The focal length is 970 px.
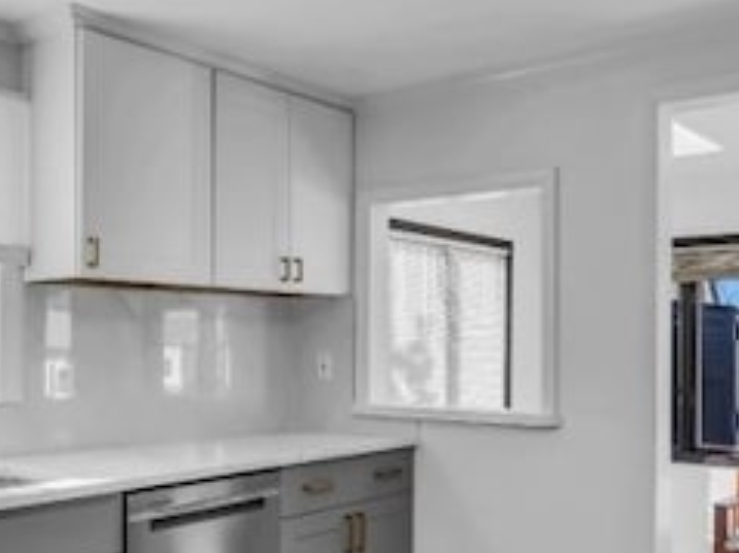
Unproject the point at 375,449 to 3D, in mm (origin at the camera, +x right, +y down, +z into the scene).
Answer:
(24, 666, 3659)

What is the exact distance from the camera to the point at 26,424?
3174 mm

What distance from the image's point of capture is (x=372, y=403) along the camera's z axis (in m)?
4.02

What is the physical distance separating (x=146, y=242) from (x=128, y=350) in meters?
0.51

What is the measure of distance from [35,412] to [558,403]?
5.95 feet

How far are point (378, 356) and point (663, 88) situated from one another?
155 cm

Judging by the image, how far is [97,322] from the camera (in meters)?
3.43

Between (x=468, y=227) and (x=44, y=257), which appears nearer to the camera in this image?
(x=44, y=257)

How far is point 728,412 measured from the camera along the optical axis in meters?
5.29

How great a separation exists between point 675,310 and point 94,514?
3788mm

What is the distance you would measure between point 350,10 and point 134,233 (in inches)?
39.2

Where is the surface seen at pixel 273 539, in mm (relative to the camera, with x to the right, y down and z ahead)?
(-320, 883, 3195)

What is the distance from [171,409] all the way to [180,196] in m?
0.86

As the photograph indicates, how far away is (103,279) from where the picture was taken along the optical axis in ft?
10.3

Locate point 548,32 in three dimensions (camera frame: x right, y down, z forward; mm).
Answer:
(600, -808, 3284)

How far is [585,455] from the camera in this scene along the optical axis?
341 cm

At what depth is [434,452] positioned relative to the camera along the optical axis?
12.5 feet

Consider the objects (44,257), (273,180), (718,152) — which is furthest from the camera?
(718,152)

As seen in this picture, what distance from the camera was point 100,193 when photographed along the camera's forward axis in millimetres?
3088

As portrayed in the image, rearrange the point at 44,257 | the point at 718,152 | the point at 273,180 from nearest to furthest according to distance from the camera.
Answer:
the point at 44,257 → the point at 273,180 → the point at 718,152

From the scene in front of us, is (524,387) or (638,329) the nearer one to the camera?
(638,329)

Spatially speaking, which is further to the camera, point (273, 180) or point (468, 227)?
point (468, 227)

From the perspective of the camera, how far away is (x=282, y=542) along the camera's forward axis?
10.7 feet
